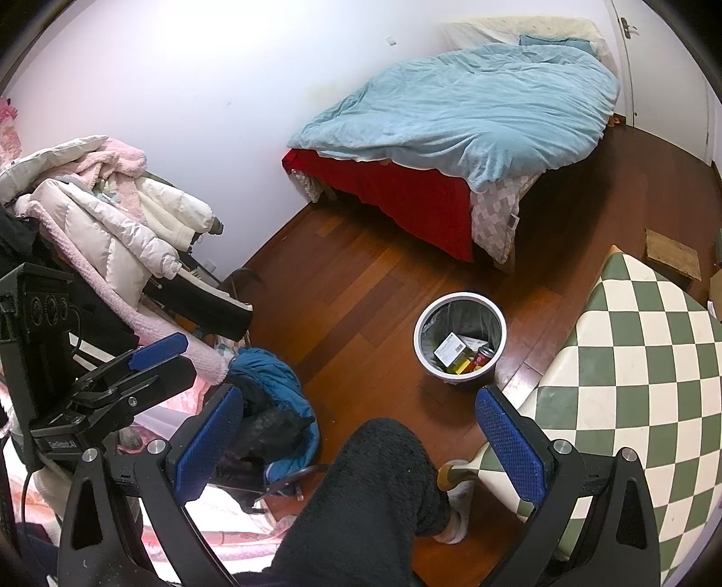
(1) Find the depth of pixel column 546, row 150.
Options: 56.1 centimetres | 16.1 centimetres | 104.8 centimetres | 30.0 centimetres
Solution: 56.1 centimetres
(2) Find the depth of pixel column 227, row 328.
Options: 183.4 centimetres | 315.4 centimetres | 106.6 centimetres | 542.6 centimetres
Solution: 106.6 centimetres
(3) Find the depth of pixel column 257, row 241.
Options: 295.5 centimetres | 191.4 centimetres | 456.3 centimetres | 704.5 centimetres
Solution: 191.4 centimetres
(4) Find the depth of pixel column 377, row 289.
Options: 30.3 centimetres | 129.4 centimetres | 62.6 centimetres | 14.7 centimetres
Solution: 129.4 centimetres
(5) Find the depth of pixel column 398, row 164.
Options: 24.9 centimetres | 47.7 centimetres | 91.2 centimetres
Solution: 91.2 centimetres
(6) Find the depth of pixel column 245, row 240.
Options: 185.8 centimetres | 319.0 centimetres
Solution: 185.8 centimetres
